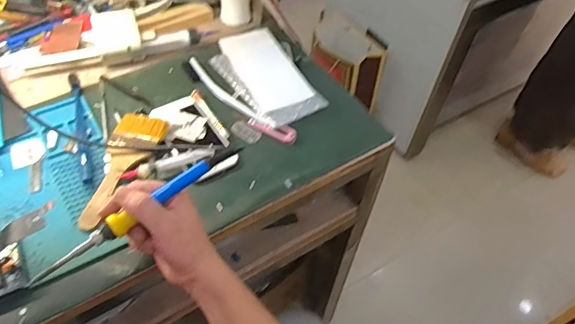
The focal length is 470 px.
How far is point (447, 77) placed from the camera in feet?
4.263

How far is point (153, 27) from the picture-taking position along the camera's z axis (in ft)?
2.296

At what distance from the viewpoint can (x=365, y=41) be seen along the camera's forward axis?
58.54 inches

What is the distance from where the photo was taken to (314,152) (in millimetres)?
590

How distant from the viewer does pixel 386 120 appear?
5.017ft

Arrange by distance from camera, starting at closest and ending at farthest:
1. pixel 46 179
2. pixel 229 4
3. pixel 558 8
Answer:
pixel 46 179
pixel 229 4
pixel 558 8

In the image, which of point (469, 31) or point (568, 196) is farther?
point (568, 196)

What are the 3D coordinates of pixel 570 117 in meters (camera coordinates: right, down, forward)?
(0.865, -0.135, 1.428)

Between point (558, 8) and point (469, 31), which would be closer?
point (469, 31)

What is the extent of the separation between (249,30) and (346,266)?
1.534 ft

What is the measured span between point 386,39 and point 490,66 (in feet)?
1.602

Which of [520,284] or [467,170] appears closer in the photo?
[520,284]

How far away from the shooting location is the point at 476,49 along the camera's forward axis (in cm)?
160.2

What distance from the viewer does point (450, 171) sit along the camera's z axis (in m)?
1.517

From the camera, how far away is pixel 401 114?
147.1 centimetres

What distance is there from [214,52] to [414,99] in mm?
862

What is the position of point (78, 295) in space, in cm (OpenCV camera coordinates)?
(-21.1, 13.5, 47.2)

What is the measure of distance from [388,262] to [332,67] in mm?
619

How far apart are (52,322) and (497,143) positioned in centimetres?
156.7

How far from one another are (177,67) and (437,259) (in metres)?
0.954

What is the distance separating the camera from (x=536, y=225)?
1.312 meters

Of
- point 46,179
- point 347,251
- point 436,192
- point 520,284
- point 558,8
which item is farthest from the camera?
point 558,8

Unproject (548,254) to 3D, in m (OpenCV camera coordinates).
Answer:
(0.672, 0.238, 1.204)
